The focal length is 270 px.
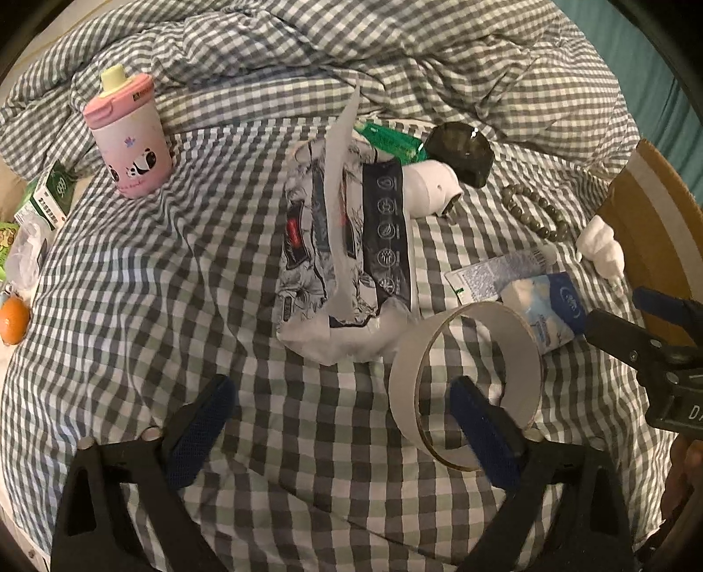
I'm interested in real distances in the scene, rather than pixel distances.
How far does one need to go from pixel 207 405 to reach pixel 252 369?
6.4cm

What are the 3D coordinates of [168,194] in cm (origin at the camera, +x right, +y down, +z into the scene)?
(-17.7, -10.9, 22.0)

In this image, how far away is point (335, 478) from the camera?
4.53 inches

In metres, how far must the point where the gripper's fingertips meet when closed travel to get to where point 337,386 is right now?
0.013

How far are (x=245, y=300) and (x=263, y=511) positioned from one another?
0.394 feet

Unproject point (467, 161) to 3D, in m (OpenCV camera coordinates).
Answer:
(0.121, -0.134, 0.214)

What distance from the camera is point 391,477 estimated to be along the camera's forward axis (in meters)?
0.116

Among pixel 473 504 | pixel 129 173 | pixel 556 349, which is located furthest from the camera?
pixel 129 173

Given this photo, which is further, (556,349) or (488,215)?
(488,215)

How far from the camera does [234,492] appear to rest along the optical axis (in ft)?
0.336

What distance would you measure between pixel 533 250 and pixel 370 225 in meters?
0.143

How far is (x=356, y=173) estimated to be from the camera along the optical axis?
0.487ft

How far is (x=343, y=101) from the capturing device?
0.273 metres

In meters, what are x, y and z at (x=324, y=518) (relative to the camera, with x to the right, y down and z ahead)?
(-0.008, 0.103, 0.099)

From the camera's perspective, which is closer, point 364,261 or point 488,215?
point 364,261

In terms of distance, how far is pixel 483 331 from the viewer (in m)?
0.156

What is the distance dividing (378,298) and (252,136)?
0.871 ft

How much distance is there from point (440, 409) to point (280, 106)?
349 mm

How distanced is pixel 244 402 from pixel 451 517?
5.15 inches

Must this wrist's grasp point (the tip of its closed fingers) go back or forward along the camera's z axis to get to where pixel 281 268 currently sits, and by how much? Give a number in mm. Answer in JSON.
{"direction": "forward", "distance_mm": 38}

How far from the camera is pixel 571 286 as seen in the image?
0.151 metres

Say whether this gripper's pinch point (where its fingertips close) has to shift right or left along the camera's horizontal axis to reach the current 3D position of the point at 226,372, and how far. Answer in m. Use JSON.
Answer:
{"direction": "left", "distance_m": 0.064}

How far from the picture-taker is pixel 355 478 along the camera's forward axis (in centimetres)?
11.5

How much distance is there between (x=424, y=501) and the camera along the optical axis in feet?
0.354

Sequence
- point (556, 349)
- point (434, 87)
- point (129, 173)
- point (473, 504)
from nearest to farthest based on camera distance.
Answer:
point (473, 504), point (556, 349), point (129, 173), point (434, 87)

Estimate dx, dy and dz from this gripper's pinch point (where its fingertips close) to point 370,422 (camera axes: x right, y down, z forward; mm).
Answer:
(16, 28, 1)
